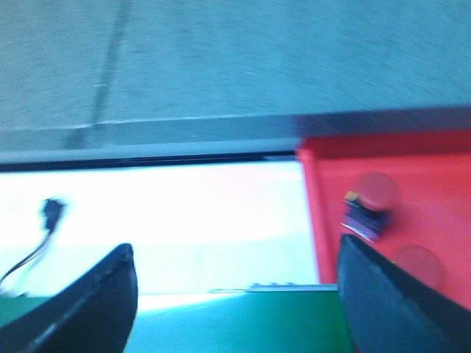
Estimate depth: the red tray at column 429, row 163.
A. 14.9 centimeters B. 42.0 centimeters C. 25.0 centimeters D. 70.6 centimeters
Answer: B.
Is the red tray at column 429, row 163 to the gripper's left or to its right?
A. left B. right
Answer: B.
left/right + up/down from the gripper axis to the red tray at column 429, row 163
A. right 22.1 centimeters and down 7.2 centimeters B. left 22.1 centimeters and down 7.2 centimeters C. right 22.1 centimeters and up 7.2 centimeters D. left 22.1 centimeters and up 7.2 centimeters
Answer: A.
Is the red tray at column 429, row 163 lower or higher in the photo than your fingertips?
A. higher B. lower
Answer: A.
